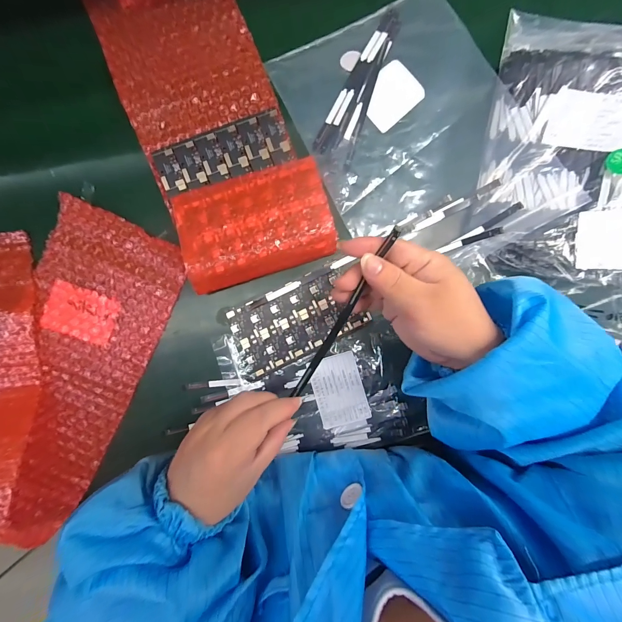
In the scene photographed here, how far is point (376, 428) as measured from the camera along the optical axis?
1.059 ft

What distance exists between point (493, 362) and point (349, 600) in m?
0.152

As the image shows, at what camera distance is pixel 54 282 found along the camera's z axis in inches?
12.58

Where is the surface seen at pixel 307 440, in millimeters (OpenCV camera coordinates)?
(-4, 134, 326)

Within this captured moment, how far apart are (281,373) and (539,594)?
23.8 centimetres

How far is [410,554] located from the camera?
0.170m

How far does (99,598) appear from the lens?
0.615 ft

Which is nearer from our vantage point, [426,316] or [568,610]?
[568,610]

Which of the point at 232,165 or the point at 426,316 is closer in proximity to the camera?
the point at 426,316

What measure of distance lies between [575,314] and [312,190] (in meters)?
0.234

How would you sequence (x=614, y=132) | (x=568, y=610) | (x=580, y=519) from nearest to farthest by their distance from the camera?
(x=568, y=610)
(x=580, y=519)
(x=614, y=132)

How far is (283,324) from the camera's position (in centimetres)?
32.6

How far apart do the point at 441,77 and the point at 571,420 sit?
0.331 m

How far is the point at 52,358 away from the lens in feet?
1.042

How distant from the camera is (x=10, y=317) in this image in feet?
1.018

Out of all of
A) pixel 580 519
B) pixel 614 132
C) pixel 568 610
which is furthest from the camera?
pixel 614 132

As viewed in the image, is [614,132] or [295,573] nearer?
[295,573]

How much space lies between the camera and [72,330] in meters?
0.320

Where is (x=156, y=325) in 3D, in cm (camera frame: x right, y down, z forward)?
(-15.9, 1.5, 32.4)

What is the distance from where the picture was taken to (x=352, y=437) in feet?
1.064

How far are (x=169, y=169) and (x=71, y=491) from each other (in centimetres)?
33.8

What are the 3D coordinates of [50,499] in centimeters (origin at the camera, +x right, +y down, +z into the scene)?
(-25.9, 18.7, 31.2)

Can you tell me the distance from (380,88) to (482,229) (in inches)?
6.92
